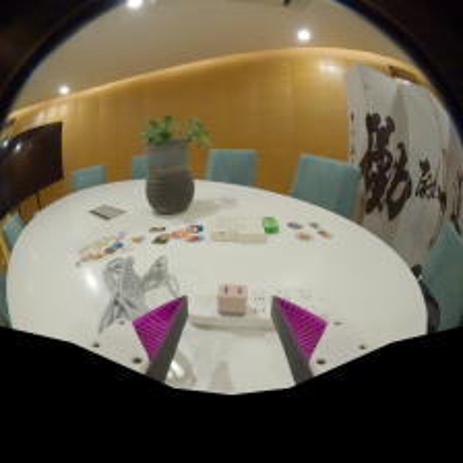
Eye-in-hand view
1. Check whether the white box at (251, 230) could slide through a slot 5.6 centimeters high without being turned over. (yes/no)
yes
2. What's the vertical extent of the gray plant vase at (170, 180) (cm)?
about 26.3 centimeters
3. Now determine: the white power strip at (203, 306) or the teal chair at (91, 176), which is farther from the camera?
the teal chair
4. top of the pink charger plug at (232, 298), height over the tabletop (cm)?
about 7.4 centimeters
